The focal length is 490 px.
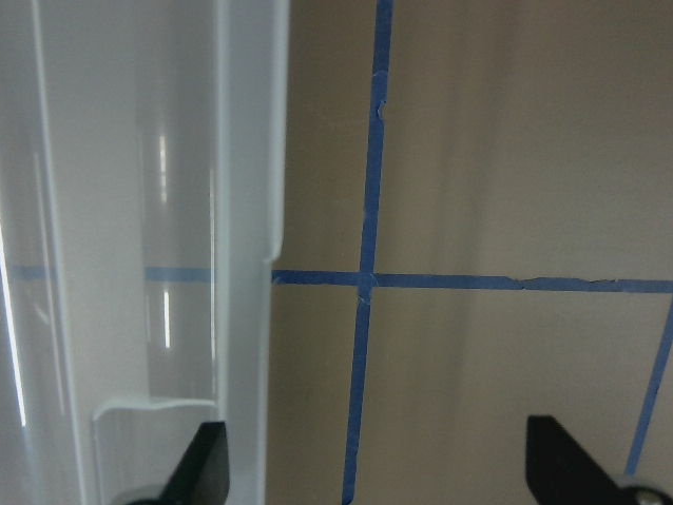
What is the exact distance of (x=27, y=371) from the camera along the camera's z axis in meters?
0.344

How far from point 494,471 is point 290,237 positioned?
0.259 m

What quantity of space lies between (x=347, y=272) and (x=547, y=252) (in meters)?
0.144

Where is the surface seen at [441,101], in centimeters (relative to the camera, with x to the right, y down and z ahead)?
(6.7, -9.6, 31.3)

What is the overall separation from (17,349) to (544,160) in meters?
0.383

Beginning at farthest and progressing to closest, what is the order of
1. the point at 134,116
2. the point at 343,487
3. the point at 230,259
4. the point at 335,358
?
the point at 343,487 > the point at 335,358 > the point at 230,259 > the point at 134,116

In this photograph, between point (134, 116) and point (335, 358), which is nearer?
point (134, 116)

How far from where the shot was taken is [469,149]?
0.323 meters

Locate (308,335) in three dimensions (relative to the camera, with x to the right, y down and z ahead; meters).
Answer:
(-0.020, 0.060, 0.353)

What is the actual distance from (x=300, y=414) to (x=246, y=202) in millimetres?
166

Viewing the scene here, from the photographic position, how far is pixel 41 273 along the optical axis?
1.065ft

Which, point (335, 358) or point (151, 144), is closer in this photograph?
point (151, 144)

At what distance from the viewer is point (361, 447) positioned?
1.263 feet

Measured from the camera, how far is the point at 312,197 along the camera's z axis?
32.4 centimetres

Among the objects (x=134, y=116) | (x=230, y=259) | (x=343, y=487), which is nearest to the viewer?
(x=134, y=116)

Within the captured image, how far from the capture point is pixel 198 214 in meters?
0.322

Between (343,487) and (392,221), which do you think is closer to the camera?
(392,221)

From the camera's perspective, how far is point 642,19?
1.009ft

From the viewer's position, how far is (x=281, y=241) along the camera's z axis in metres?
0.331

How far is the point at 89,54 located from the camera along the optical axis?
289 millimetres

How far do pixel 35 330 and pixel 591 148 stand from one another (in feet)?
1.304

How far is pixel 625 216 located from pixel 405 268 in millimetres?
160

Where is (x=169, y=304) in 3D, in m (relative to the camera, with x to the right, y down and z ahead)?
(-0.115, 0.036, 0.338)
